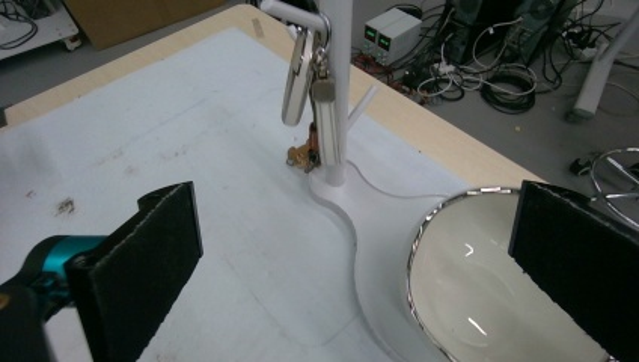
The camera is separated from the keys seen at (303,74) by 8.4 in.
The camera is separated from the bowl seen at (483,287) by 10.4 in.
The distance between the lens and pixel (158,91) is 18.2 in.
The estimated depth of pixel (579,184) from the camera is 43.7 in.
